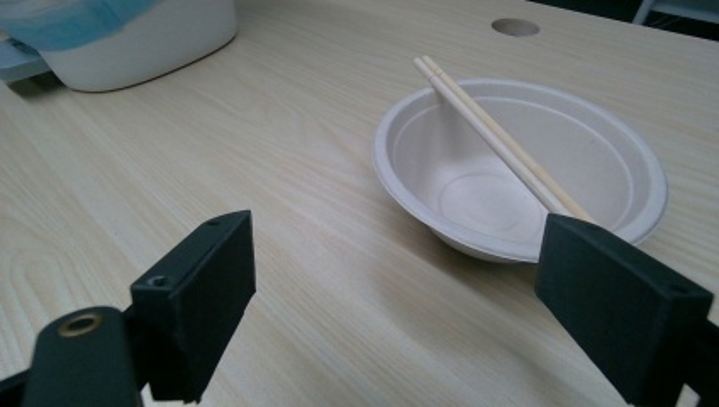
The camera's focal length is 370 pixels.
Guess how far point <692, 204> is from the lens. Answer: Approximately 210 millimetres.
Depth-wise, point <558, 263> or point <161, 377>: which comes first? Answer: It's point <161, 377>.
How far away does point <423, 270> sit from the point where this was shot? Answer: That's 183 millimetres.
